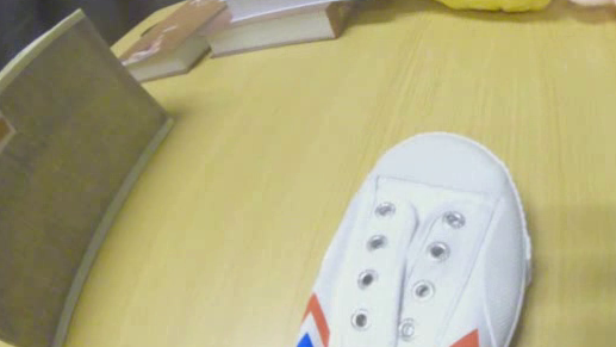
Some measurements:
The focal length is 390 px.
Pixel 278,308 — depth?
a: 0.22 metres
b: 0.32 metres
a
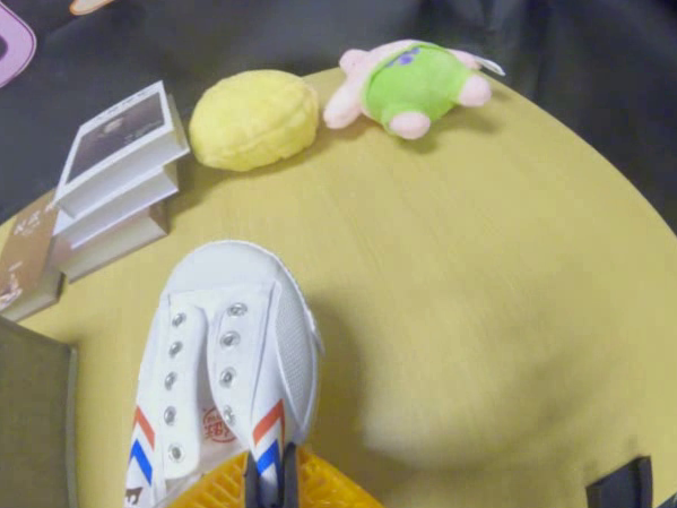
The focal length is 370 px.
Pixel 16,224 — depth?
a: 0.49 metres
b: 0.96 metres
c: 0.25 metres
a
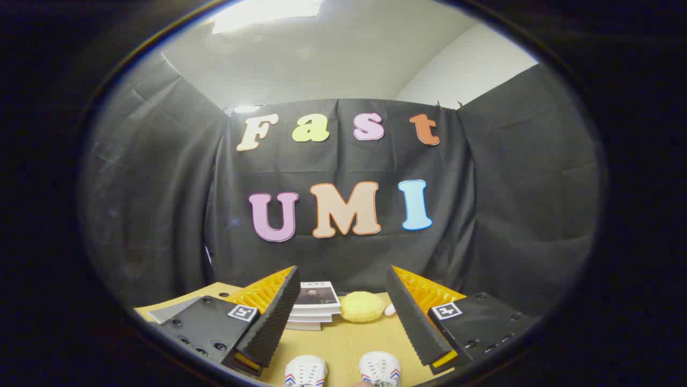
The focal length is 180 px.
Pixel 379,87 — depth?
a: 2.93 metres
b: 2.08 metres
b
